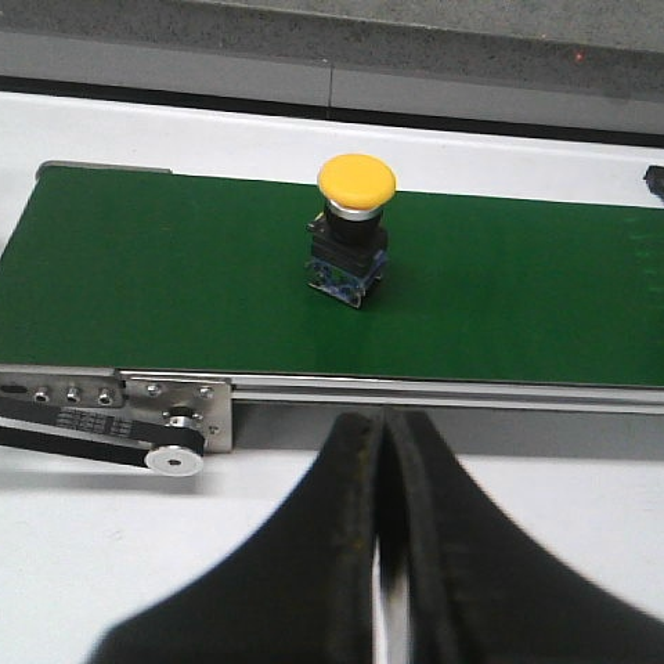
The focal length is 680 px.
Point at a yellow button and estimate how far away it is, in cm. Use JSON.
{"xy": [354, 180], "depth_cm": 32.4}
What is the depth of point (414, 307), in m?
0.37
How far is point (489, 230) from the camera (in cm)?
42.2
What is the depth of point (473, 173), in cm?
57.5
